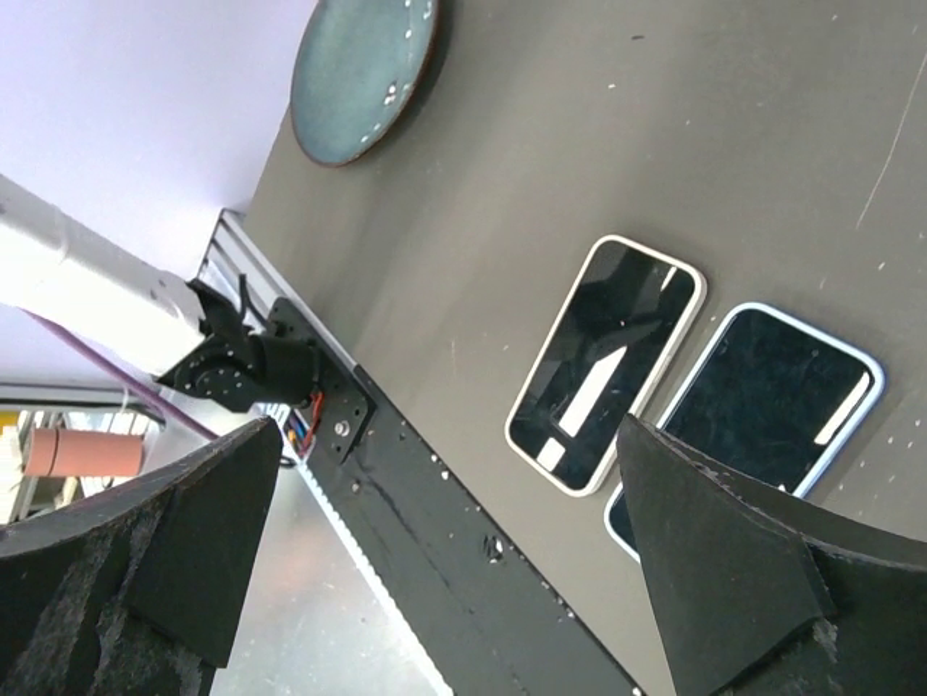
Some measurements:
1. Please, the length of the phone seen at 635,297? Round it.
15cm
